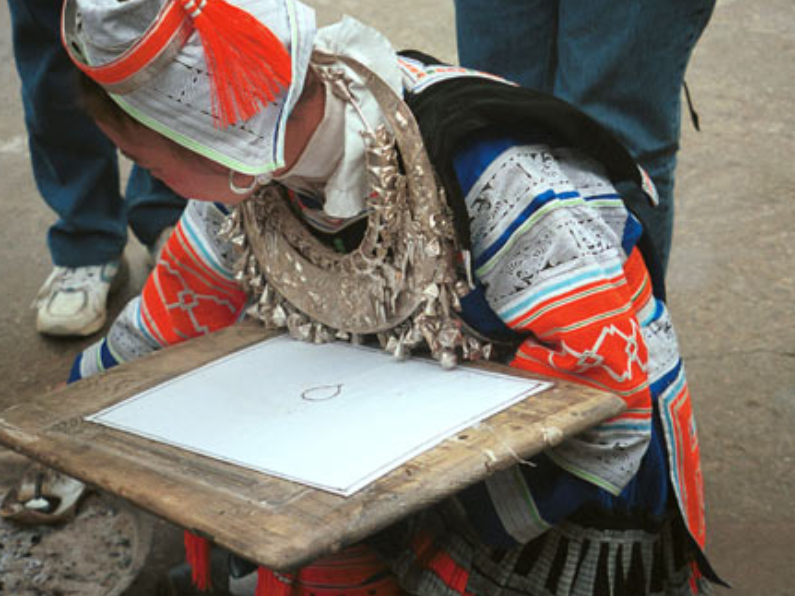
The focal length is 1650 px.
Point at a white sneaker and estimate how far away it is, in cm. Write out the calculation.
Position in the image: (78, 298)
Opposite edges: (37, 327), (124, 262)
Size in pixels = sqrt((124 - 37)^2 + (327 - 262)^2) = 109 px
Actual size: about 14.7 cm
Distance from the camera = focal length * actual size / size in pixels = 1650 * 14.7 / 109 = 222.5 cm
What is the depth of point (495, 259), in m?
1.36
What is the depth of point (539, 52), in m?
1.82
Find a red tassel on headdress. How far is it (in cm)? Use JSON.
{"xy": [231, 47], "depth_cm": 128.4}
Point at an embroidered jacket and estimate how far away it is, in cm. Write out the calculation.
Position in the image: (526, 296)
Opposite edges: (172, 235), (687, 390)
Size in pixels = sqrt((687 - 172)^2 + (390 - 235)^2) = 538 px
Actual size: about 44.6 cm
Distance from the camera = focal length * actual size / size in pixels = 1650 * 44.6 / 538 = 136.8 cm
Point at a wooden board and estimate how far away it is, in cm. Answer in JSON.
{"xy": [264, 497], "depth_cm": 120.5}
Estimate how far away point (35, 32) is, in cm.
207.5
